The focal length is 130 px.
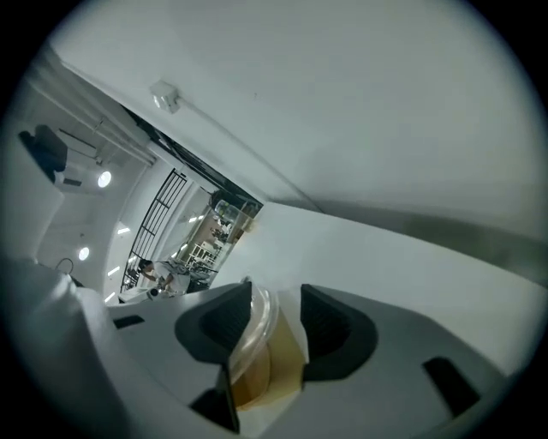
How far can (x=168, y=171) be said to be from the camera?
419.1 cm

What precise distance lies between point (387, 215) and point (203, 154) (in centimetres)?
71.5

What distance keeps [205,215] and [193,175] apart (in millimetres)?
1910

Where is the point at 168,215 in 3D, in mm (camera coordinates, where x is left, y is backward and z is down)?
(4263, -4304, -177)

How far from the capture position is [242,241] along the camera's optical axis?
60.0cm

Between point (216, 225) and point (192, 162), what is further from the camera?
point (216, 225)

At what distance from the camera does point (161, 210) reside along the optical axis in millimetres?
4310

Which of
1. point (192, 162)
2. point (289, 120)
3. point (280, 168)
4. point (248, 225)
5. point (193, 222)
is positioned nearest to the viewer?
point (289, 120)

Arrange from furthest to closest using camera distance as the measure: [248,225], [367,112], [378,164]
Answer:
1. [248,225]
2. [378,164]
3. [367,112]

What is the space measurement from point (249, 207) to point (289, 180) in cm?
57.4

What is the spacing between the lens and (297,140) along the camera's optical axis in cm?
20.0

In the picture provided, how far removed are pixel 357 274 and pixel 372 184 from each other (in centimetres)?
14.5

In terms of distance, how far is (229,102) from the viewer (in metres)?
0.187

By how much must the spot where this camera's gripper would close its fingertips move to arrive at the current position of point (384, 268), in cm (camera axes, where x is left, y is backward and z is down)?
(-12.9, -0.8, 0.1)

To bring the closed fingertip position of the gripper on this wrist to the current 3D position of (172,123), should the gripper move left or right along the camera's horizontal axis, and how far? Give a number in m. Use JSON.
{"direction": "left", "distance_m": 0.426}

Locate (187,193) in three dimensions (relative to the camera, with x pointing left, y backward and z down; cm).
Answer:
(344.5, -449.7, -105.4)

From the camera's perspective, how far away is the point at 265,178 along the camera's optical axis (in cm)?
43.1

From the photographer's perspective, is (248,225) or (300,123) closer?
(300,123)

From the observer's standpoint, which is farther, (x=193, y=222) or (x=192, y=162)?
(x=193, y=222)

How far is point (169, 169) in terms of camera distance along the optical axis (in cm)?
420.4

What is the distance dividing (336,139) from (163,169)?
6441 millimetres

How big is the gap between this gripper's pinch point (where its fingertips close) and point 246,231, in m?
0.484

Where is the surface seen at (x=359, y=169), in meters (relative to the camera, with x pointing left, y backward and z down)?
(-0.130, -0.174, -0.079)

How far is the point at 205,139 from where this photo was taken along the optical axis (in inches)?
15.28

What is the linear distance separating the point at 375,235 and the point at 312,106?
182mm

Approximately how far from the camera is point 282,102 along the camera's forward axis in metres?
0.144

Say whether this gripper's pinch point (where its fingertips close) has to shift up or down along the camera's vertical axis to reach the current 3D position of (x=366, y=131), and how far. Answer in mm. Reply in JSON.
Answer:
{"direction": "up", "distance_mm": 156}
